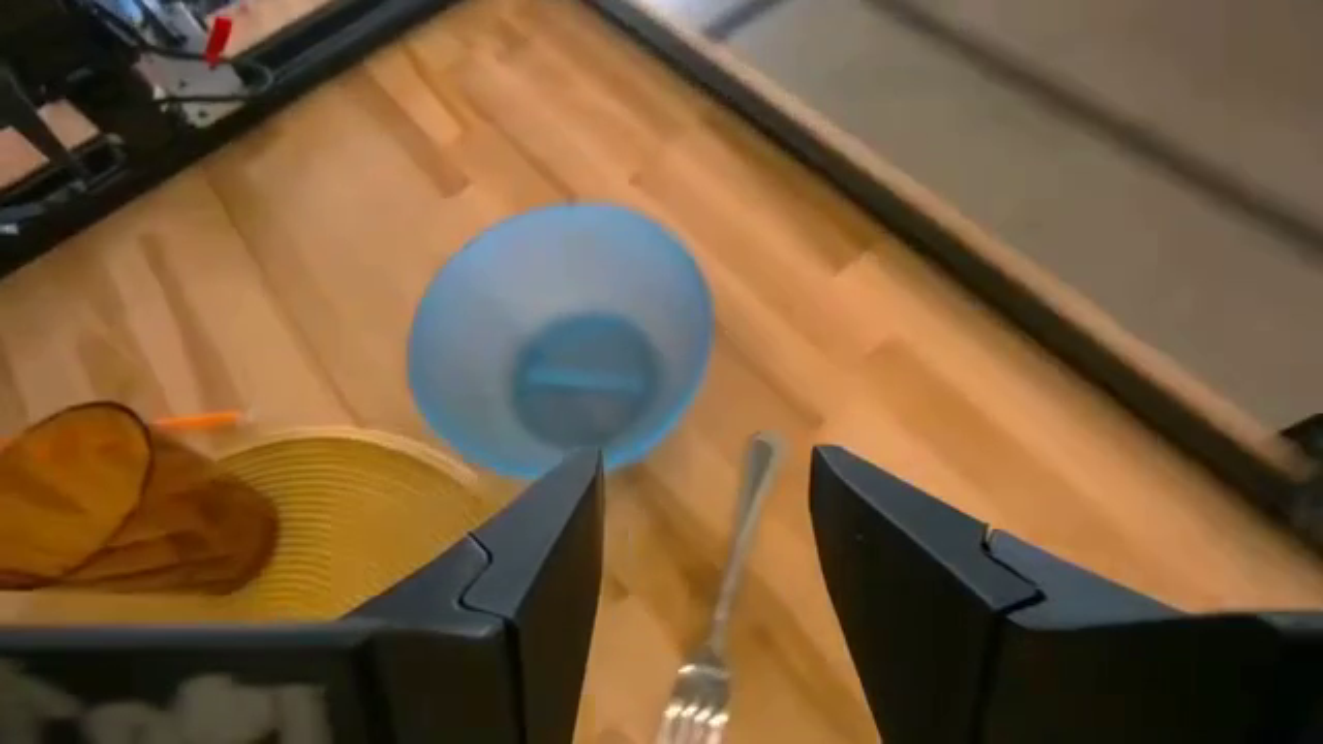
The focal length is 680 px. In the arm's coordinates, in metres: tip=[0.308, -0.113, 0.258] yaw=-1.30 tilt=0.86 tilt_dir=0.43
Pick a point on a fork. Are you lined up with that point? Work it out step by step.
Fork: at (724, 602)
Spot straight below the gripper: (777, 650)
Error right in the picture ≈ -0.026 m
Error up in the picture ≈ 0.024 m
Picture right, in the arm's axes = (cos(yaw), sin(yaw)) = (cos(-1.30), sin(-1.30)) = (0.267, -0.964)
Picture up, in the arm's axes = (-sin(yaw), cos(yaw)) = (0.964, 0.267)
Move = error right × picture right + error up × picture up = -0.026 × (0.267, -0.964) + 0.024 × (0.964, 0.267) = (0.016, 0.031) m
New position = tip + move = (0.308, -0.113) + (0.016, 0.031) = (0.324, -0.082) m
Distance to move = √(0.016² + 0.031²) = 0.035 m
Lined up (within 0.02 m)? 0.035 ≥ 0.02, so no
